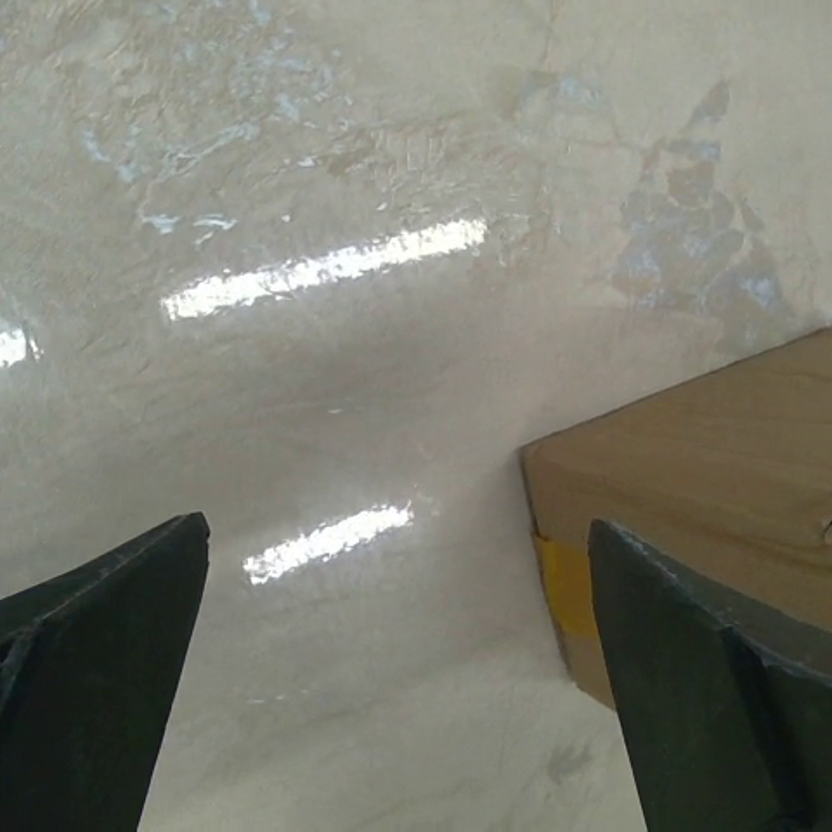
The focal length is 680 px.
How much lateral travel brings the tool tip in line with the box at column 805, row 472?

Right: 109 millimetres

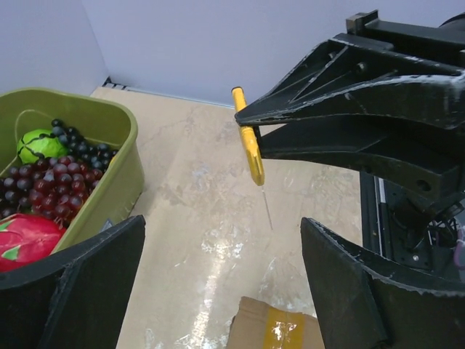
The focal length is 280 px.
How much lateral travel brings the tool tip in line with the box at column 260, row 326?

Right: 34 millimetres

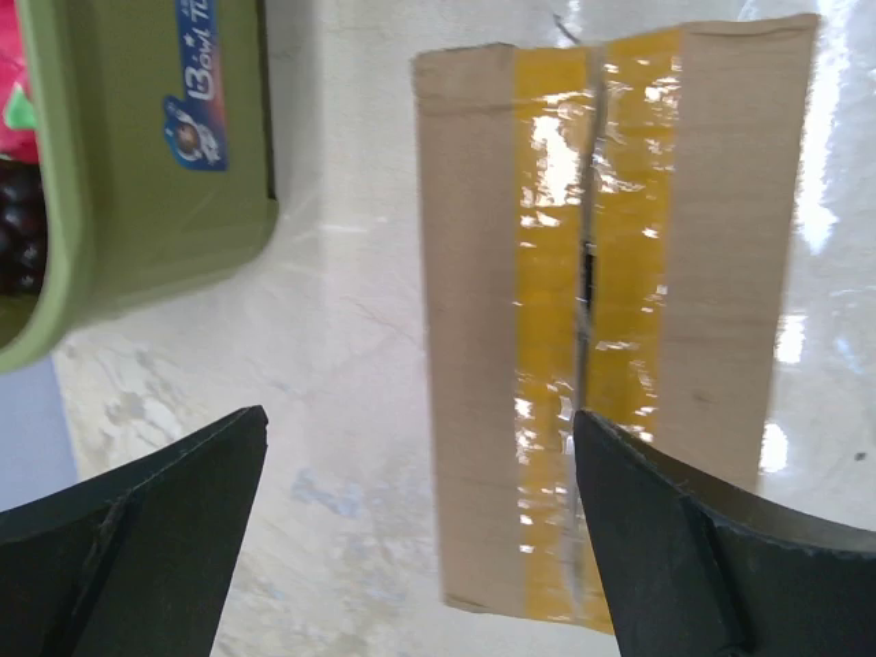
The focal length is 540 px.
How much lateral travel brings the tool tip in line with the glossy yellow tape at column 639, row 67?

Right: 63 millimetres

